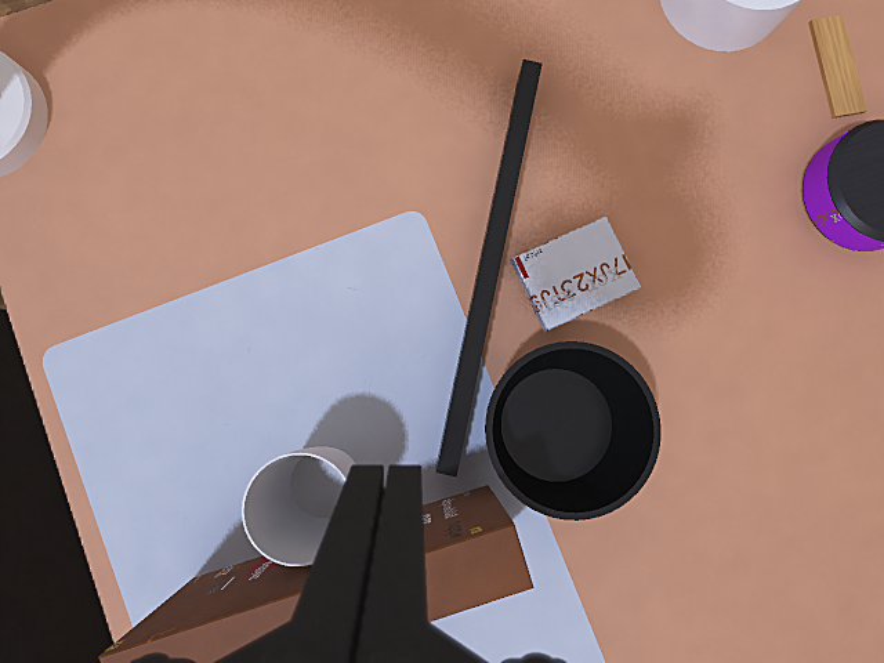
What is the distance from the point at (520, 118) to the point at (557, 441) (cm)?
~22.0 centimetres
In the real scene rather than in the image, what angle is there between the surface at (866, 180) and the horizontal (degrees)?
~0°
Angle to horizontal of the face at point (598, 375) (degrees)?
~72°
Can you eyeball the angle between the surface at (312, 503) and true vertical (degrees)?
~90°
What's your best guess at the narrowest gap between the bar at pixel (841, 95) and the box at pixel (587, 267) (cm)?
~18.9 centimetres
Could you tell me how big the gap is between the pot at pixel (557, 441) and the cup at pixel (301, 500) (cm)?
~7.9 centimetres
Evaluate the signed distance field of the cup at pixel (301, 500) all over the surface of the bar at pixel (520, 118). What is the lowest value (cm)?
~4.8 centimetres
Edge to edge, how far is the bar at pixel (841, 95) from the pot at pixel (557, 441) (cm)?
~25.4 centimetres
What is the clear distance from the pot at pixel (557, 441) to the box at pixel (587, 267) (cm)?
~1.9 centimetres
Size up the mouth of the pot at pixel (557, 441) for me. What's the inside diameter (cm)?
~9.7 centimetres
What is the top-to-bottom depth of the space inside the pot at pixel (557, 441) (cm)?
~4.5 centimetres
